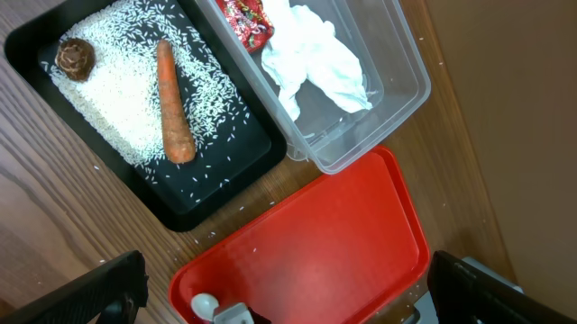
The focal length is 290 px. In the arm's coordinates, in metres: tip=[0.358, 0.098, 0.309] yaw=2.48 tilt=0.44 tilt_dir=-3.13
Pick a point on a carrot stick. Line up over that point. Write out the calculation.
Carrot stick: at (178, 149)
Going straight down, the gripper lands at: (206, 145)
Offset right in the picture ≈ -0.034 m
Offset up in the picture ≈ 0.001 m
Picture right, in the arm's axes = (cos(yaw), sin(yaw)) = (cos(2.48), sin(2.48)) = (-0.789, 0.614)
Picture up, in the arm's axes = (-sin(yaw), cos(yaw)) = (-0.614, -0.789)
Move = offset right × picture right + offset up × picture up = -0.034 × (-0.789, 0.614) + 0.001 × (-0.614, -0.789) = (0.026, -0.022) m
Goal = tip + move = (0.358, 0.098) + (0.026, -0.022) = (0.384, 0.076) m
Length of the move = √(0.026² + (-0.022)²) = 0.034 m
Lined up before moving (within 0.02 m)? 0.034 ≥ 0.02, so no
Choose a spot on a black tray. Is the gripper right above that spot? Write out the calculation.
Black tray: at (181, 214)
Going straight down, the gripper lands at: (206, 145)
Offset right in the picture ≈ -0.037 m
Offset up in the picture ≈ -0.093 m
Picture right, in the arm's axes = (cos(yaw), sin(yaw)) = (cos(2.48), sin(2.48)) = (-0.789, 0.614)
Picture up, in the arm's axes = (-sin(yaw), cos(yaw)) = (-0.614, -0.789)
Move = offset right × picture right + offset up × picture up = -0.037 × (-0.789, 0.614) + (-0.093) × (-0.614, -0.789) = (0.086, 0.051) m
Goal = tip + move = (0.358, 0.098) + (0.086, 0.051) = (0.444, 0.149) m
Length of the move = √(0.086² + 0.051²) = 0.100 m
Lined up (within 0.02 m)? 0.100 ≥ 0.02, so no
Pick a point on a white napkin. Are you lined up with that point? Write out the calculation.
White napkin: at (305, 54)
Going straight down, the gripper lands at: (206, 145)
Offset right in the picture ≈ 0.124 m
Offset up in the picture ≈ 0.118 m
Picture right, in the arm's axes = (cos(yaw), sin(yaw)) = (cos(2.48), sin(2.48)) = (-0.789, 0.614)
Picture up, in the arm's axes = (-sin(yaw), cos(yaw)) = (-0.614, -0.789)
Move = offset right × picture right + offset up × picture up = 0.124 × (-0.789, 0.614) + 0.118 × (-0.614, -0.789) = (-0.170, -0.017) m
Goal = tip + move = (0.358, 0.098) + (-0.170, -0.017) = (0.188, 0.081) m
Length of the move = √((-0.170)² + (-0.017)²) = 0.171 m
Lined up (within 0.02 m)? 0.171 ≥ 0.02, so no
